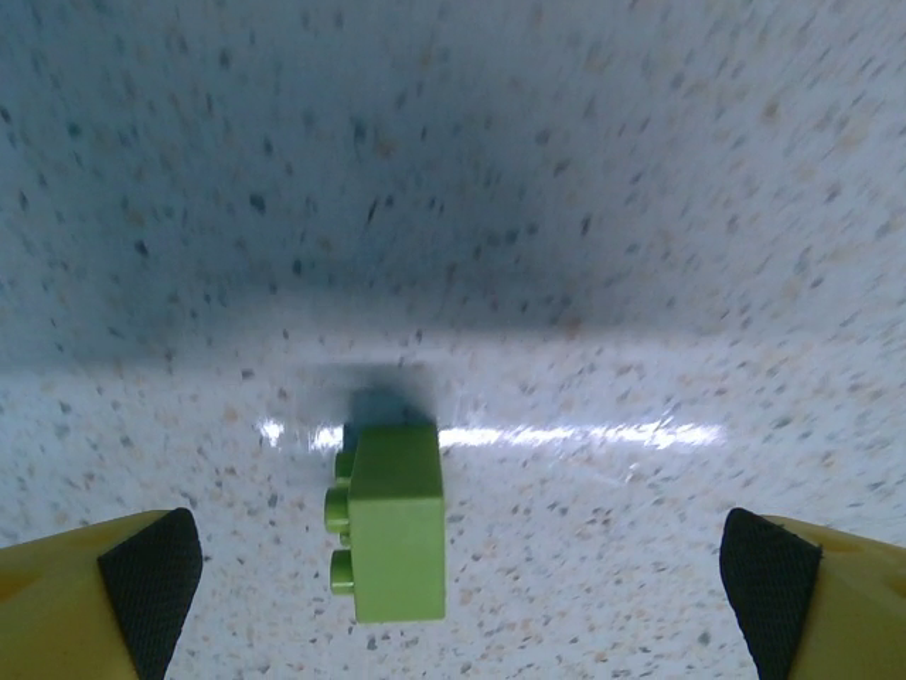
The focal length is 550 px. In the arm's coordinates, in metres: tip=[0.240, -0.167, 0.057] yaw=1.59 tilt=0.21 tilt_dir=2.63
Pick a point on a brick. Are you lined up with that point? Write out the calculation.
Brick: pixel (388, 523)
Going straight down, the gripper lands at: (447, 462)
Offset right in the picture ≈ -0.013 m
Offset up in the picture ≈ -0.007 m
Picture right, in the arm's axes = (cos(yaw), sin(yaw)) = (cos(1.59), sin(1.59)) = (-0.019, 1.000)
Picture up, in the arm's axes = (-sin(yaw), cos(yaw)) = (-1.000, -0.019)
Move = offset right × picture right + offset up × picture up = -0.013 × (-0.019, 1.000) + (-0.007) × (-1.000, -0.019) = (0.007, -0.013) m
New position = tip + move = (0.240, -0.167) + (0.007, -0.013) = (0.247, -0.180) m
Distance to move = √(0.007² + (-0.013)²) = 0.015 m
Lined up (within 0.02 m)? 0.015 < 0.02, so yes
